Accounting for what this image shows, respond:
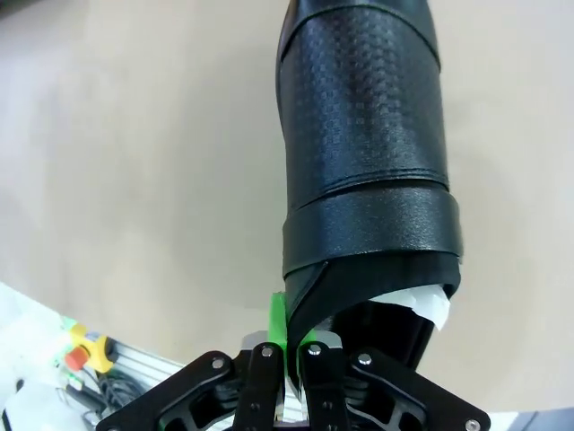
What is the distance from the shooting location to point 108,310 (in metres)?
0.32

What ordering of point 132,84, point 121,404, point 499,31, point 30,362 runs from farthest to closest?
point 121,404 → point 30,362 → point 132,84 → point 499,31

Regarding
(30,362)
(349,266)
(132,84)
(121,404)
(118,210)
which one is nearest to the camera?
(349,266)

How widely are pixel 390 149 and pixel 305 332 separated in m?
0.07

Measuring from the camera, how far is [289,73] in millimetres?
124

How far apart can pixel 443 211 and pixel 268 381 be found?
0.252ft

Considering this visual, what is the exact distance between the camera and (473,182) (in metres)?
0.21

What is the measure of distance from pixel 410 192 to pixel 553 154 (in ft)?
0.67

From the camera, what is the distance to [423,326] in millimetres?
116

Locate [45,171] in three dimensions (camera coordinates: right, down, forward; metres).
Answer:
(-0.267, -0.056, 0.286)

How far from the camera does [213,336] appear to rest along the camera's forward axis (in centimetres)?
29.9

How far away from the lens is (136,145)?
0.26m

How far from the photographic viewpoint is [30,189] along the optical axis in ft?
0.98

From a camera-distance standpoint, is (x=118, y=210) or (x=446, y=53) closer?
(x=446, y=53)

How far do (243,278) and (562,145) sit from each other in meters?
0.29

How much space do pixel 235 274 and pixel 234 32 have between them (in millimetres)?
196

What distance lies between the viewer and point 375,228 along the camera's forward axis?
9.6 centimetres

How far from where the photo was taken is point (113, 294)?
31.2 cm

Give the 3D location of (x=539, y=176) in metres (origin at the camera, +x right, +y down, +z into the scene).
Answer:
(0.200, -0.036, 0.201)

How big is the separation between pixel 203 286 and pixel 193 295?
0.02 metres

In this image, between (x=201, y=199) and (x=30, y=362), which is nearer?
(x=201, y=199)

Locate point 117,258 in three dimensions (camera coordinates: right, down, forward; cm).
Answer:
(-17.0, 3.6, 29.5)

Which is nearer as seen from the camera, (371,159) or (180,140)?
(371,159)
